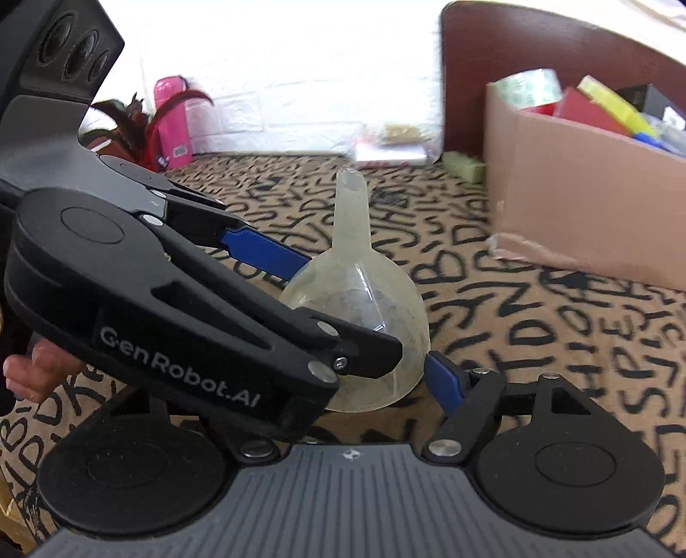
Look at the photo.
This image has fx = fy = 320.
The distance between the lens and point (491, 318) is 192 mm.
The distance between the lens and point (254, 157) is 520 mm.
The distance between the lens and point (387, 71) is 417 mm.
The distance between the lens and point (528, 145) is 175 mm.
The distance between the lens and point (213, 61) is 472 mm.
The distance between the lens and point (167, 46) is 464 mm.
